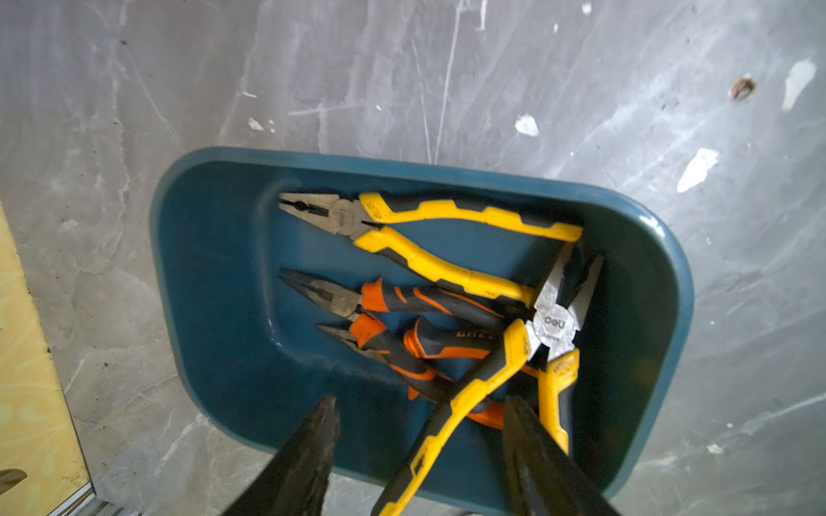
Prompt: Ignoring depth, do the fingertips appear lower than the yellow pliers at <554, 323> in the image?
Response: yes

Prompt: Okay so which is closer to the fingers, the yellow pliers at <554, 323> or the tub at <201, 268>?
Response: the yellow pliers

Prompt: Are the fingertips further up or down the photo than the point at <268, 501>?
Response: up

